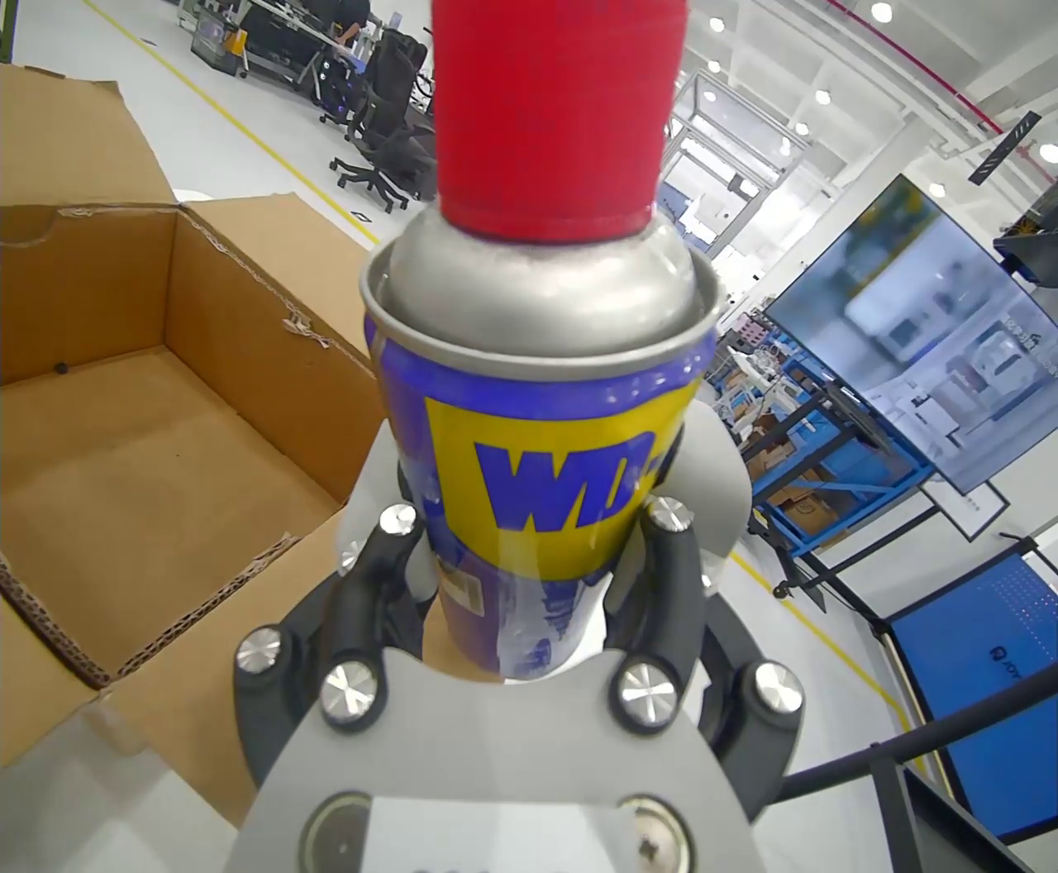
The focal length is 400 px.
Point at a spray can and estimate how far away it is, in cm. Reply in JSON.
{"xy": [541, 337], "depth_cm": 5.7}
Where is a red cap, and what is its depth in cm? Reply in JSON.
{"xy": [552, 95], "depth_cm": 4.6}
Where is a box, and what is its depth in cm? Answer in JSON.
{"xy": [188, 395], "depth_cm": 37.7}
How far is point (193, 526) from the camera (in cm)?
30.5
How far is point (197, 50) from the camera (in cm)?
294.6
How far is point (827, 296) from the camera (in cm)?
187.9
